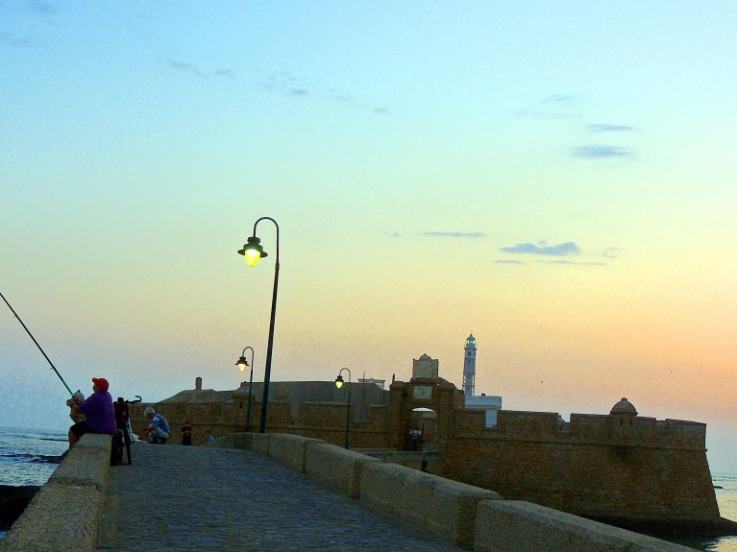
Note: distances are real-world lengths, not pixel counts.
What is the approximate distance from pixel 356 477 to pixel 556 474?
35.9 m

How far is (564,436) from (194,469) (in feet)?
113

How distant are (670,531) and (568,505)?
4.67 m

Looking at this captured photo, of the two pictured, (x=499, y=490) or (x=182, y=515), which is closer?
(x=182, y=515)

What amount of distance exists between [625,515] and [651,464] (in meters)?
2.61

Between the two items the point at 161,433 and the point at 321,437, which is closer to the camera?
the point at 161,433

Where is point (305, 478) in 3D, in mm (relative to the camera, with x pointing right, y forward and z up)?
(-1018, 17209, -3258)

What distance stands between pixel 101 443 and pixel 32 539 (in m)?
8.18

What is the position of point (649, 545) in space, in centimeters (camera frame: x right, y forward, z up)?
(184, 715, -178)

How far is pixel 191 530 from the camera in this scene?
10326 millimetres

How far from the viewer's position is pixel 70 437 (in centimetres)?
1679

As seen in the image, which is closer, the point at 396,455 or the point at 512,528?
the point at 512,528

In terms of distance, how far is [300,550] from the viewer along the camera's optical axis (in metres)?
9.58

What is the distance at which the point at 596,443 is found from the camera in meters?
49.1

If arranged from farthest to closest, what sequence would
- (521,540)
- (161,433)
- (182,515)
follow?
1. (161,433)
2. (182,515)
3. (521,540)

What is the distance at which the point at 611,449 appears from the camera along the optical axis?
4906 centimetres

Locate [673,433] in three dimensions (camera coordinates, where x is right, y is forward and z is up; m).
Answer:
(13.95, 49.87, -7.24)

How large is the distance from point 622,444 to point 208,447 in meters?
29.8

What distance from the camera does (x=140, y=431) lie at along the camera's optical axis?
170 ft

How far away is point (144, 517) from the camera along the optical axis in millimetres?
10911

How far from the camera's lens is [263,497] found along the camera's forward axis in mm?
13780

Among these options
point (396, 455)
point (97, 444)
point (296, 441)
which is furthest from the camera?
point (396, 455)

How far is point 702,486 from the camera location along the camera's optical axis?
50.1 metres
